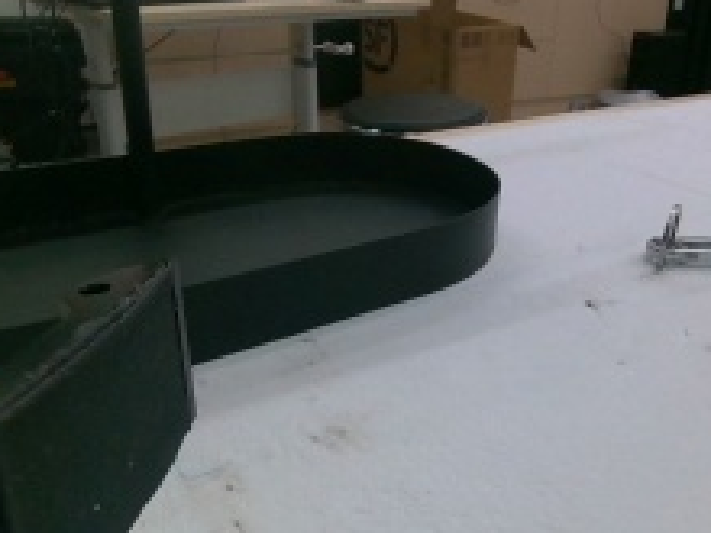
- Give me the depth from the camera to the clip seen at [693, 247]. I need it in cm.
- ~32 centimetres.
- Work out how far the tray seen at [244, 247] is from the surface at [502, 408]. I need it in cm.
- ~17 centimetres.
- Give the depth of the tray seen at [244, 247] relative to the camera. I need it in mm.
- ~344 millimetres.
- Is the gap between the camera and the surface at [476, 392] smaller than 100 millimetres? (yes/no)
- No.
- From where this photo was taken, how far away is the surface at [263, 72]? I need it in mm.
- ~2048 millimetres.
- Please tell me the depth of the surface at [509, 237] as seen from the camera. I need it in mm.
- ~349 millimetres.
